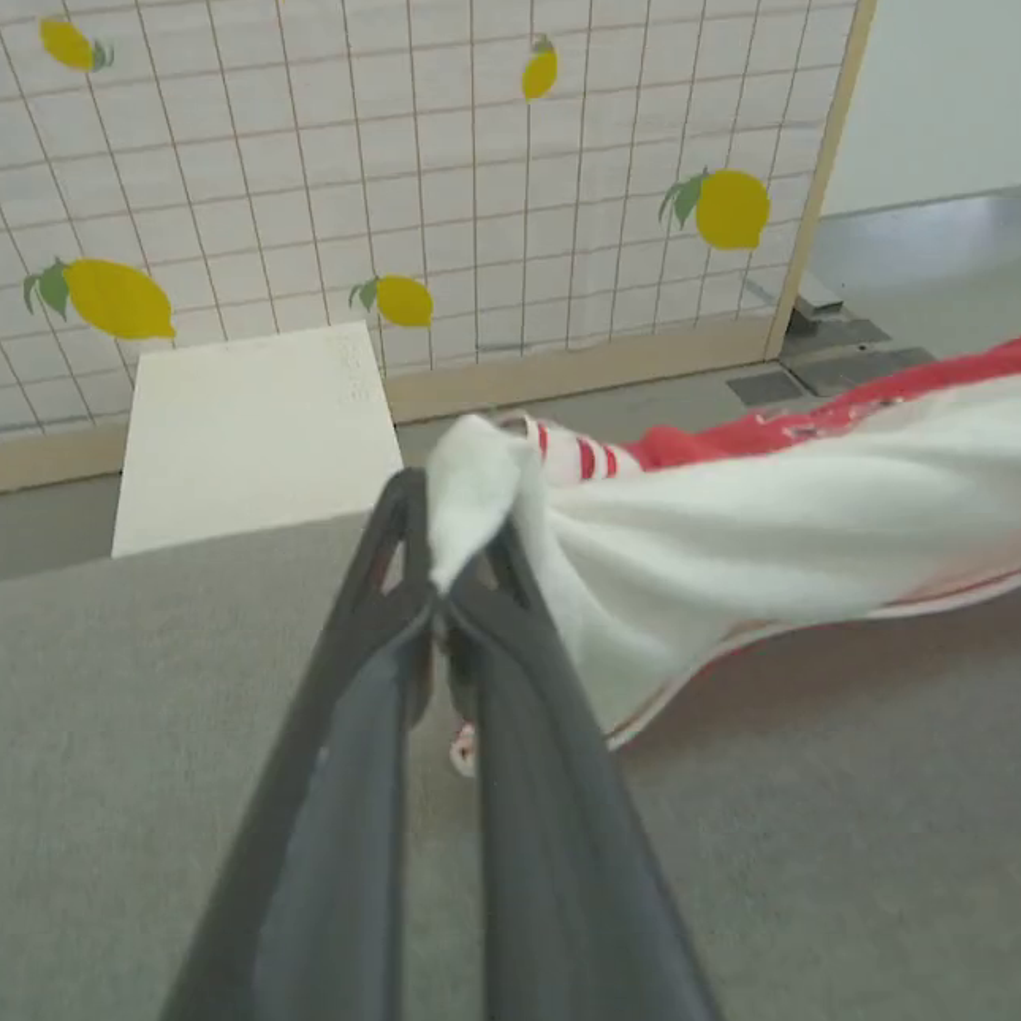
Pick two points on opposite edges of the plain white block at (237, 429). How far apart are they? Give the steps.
True span ≈ 22.4 cm
Edges: (124, 451), (387, 402)
Span in pixels = √((387 - 124)² + (451 - 402)²) = 268 px
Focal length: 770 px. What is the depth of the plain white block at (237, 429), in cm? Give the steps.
Distance = focal length × true span / span in pixels = 770 × 22.4 / 268 = 64.4 cm
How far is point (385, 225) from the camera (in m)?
0.697
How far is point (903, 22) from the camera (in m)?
0.844
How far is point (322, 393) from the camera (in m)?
0.677
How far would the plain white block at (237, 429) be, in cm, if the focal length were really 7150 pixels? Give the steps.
Distance = focal length × true span / span in pixels = 7150 × 22.4 / 268 = 597.6 cm
